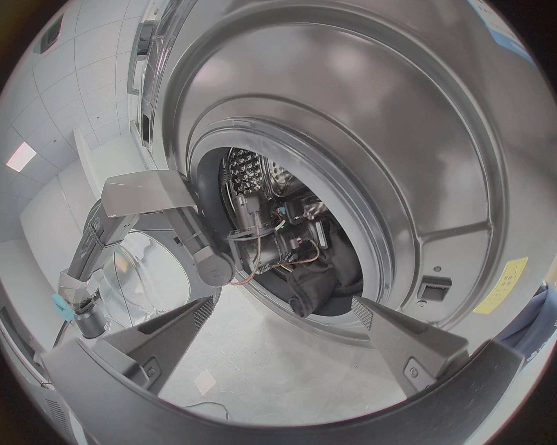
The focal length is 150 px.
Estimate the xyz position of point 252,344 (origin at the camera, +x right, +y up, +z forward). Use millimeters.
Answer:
(-108, -495, 497)

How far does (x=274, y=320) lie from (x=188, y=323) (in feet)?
1.823

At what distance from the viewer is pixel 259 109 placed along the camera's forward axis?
8.0 centimetres

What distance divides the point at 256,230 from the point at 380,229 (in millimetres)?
154

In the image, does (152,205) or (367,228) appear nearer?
(367,228)

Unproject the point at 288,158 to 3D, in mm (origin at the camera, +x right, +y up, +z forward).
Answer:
(5, 37, 83)

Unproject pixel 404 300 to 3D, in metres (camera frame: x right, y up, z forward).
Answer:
(0.100, -0.063, 0.089)

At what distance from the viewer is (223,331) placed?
58.8cm

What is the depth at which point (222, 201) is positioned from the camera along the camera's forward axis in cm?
30.4

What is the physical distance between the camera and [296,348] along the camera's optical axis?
434mm

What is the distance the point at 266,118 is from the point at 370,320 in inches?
5.46

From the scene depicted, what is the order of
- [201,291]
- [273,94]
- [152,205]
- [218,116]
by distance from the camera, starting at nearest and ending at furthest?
[273,94] < [218,116] < [152,205] < [201,291]

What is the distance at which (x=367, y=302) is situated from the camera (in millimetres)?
82

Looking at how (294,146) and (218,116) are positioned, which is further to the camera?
(218,116)

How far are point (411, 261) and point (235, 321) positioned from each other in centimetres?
76.8

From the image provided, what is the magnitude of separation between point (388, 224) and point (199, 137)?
174 mm

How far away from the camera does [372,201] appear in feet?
0.236

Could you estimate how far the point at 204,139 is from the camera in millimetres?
122

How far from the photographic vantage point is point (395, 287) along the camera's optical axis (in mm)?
88

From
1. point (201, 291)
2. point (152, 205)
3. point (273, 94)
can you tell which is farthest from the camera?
point (201, 291)

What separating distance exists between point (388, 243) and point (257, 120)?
0.364 ft

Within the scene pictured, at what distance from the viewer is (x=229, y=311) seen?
0.691 meters
